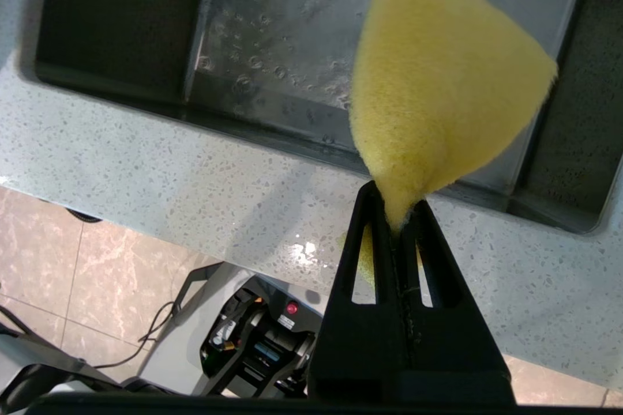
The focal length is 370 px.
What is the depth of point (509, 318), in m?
0.282
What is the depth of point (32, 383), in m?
0.374
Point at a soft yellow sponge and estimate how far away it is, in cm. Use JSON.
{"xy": [454, 72], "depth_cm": 10.3}
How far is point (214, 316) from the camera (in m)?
1.038
